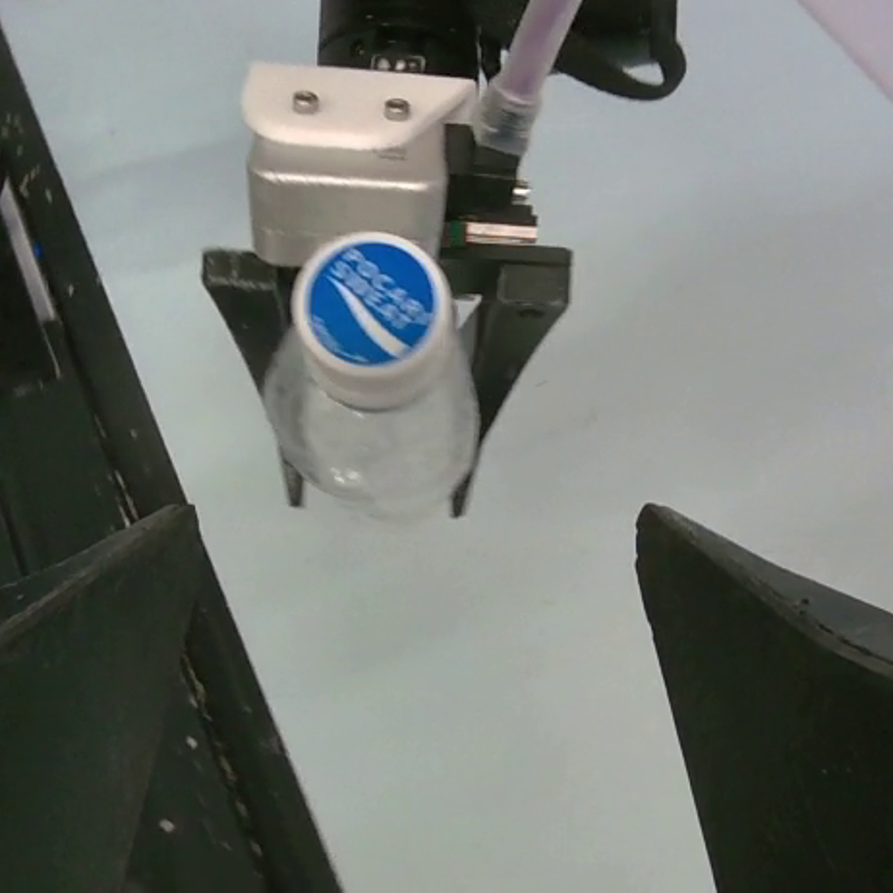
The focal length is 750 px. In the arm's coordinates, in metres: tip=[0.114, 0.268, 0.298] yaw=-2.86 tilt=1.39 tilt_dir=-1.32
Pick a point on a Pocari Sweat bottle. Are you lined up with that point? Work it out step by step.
Pocari Sweat bottle: at (370, 395)
Where the gripper would land if it went straight down: (349, 707)
Gap right in the picture ≈ -0.008 m, after correcting for the viewing angle (in raw pixels, the point is right of the landing spot)
Gap up in the picture ≈ 0.019 m
Picture right, in the arm's axes = (cos(yaw), sin(yaw)) = (cos(-2.86), sin(-2.86)) = (-0.961, -0.278)
Picture up, in the arm's axes = (-sin(yaw), cos(yaw)) = (0.278, -0.961)
Move = gap right × picture right + gap up × picture up = -0.008 × (-0.961, -0.278) + 0.019 × (0.278, -0.961) = (0.013, -0.016) m
New position = tip + move = (0.114, 0.268) + (0.013, -0.016) = (0.127, 0.252) m
Distance to move = √(0.013² + (-0.016)²) = 0.021 m
Lined up (within 0.02 m)? 0.021 ≥ 0.02, so no
